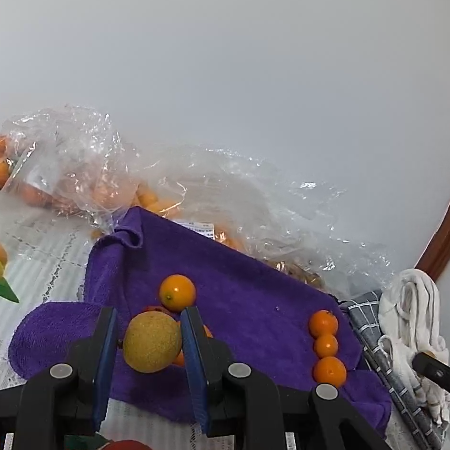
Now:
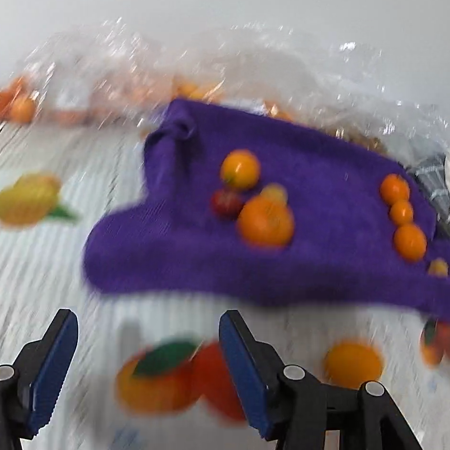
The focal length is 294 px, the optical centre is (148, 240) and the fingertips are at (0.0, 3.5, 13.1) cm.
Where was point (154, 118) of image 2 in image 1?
[110, 221]
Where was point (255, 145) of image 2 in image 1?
[197, 267]
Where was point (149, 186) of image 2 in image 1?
[88, 287]
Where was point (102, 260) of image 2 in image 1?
[29, 346]
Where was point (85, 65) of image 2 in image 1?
[64, 150]
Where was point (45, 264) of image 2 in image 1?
out of view
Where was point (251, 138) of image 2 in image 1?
[194, 259]
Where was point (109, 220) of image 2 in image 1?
[45, 310]
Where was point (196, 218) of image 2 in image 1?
[126, 328]
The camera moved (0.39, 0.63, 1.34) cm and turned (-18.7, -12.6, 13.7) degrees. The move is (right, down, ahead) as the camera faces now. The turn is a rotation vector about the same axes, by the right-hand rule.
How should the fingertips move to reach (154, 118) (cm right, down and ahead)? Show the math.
Same point in image 1: (110, 221)
Lens distortion: small
Without the rotation = (110, 221) rotated by (18.7, 12.6, -13.7) degrees = (159, 122)
Shift in x = 159 - 154 = 5 px, too small to triangulate
Depth by eye: about 26.8 cm
Right of the camera: about 0.5 cm
Down from the camera: about -11.9 cm
From the fingertips = (right, down, depth) - fingertips = (0.5, -11.9, 26.8) - (0.0, 3.5, 13.1) = (0.5, -15.4, 13.7) cm
Would the fingertips close on that exact spot? no
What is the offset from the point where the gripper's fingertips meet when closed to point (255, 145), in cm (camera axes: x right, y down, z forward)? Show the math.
Same point in image 1: (197, 267)
Lens distortion: too large to triangulate
Depth by eye: about 29.6 cm
Right of the camera: about 11.8 cm
Down from the camera: about -10.6 cm
From the fingertips = (right, down, depth) - fingertips = (11.8, -10.6, 29.6) - (0.0, 3.5, 13.1) = (11.8, -14.1, 16.5) cm
Would the fingertips close on that exact spot? no
